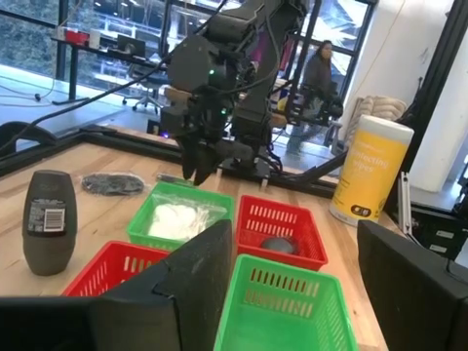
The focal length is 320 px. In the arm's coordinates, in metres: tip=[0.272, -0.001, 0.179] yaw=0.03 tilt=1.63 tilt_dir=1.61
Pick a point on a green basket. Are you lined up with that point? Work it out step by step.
Green basket: pixel (285, 315)
Where the gripper would land, going straight down: below the picture
Error right in the picture: about 0.053 m
Error up in the picture: about 0.193 m
Picture right, in the arm's axes = (cos(yaw), sin(yaw)) = (cos(0.03), sin(0.03)) = (1.000, 0.030)
Picture up, in the arm's axes = (-sin(yaw), cos(yaw)) = (-0.030, 1.000)
Move = error right * picture right + error up * picture up = 0.053 * (1.000, 0.030) + 0.193 * (-0.030, 1.000) = (0.047, 0.195) m
Goal = tip + move = (0.272, -0.001) + (0.047, 0.195) = (0.319, 0.194) m
Length of the move = sqrt(0.047^2 + 0.195^2) = 0.201 m
Lined up (within 0.02 m)? 0.201 >= 0.02, so no
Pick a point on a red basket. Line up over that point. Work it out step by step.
Red basket: pixel (123, 258)
Where the gripper would land, going straight down: below the picture
Error right in the picture: about -0.122 m
Error up in the picture: about 0.172 m
Picture right, in the arm's axes = (cos(yaw), sin(yaw)) = (cos(0.03), sin(0.03)) = (1.000, 0.030)
Picture up, in the arm's axes = (-sin(yaw), cos(yaw)) = (-0.030, 1.000)
Move = error right * picture right + error up * picture up = -0.122 * (1.000, 0.030) + 0.172 * (-0.030, 1.000) = (-0.127, 0.168) m
Goal = tip + move = (0.272, -0.001) + (-0.127, 0.168) = (0.145, 0.167) m
Length of the move = sqrt((-0.127)^2 + 0.168^2) = 0.211 m
Already lined up (within 0.02 m)? 0.211 >= 0.02, so no
